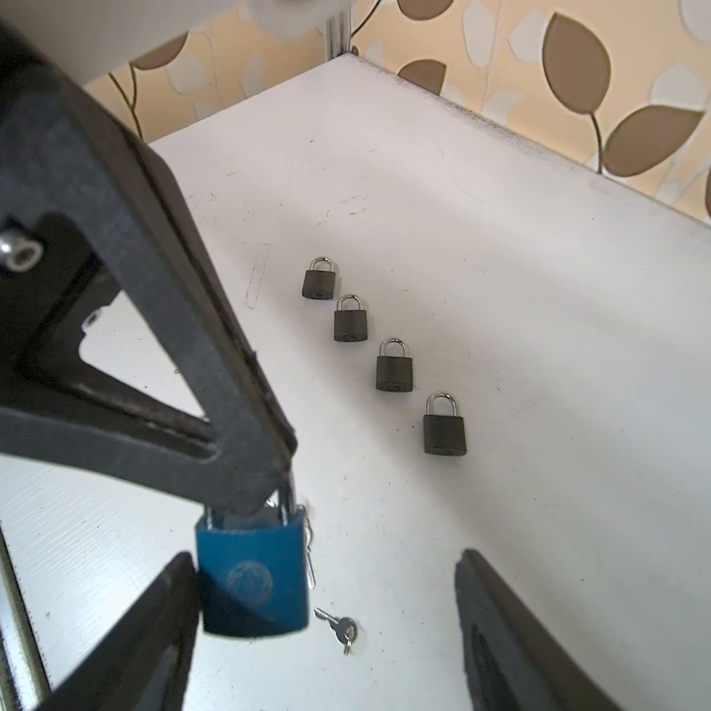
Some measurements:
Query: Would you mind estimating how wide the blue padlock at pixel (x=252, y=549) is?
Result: Probably around 0.024 meters.
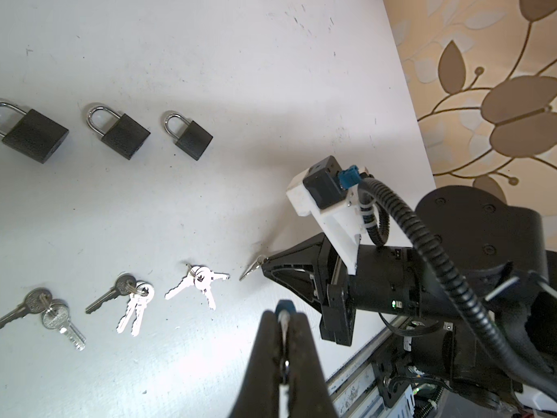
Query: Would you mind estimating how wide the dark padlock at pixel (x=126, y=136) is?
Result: Probably around 0.031 meters.
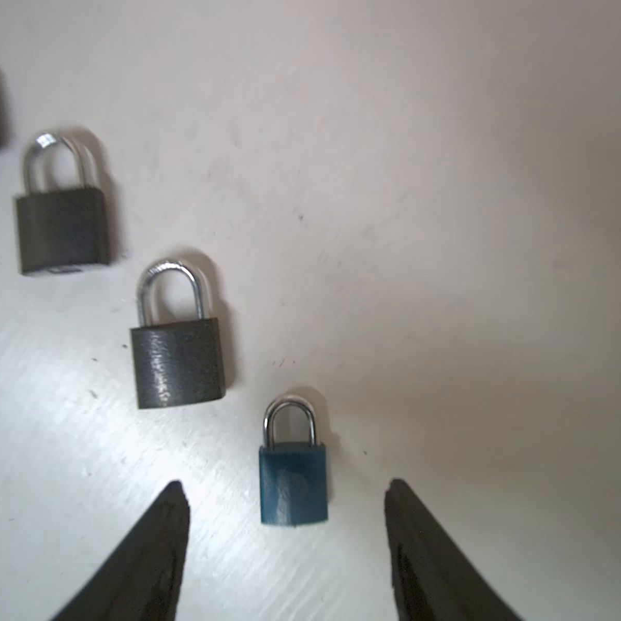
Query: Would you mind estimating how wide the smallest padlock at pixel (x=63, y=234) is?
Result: Probably around 0.032 meters.
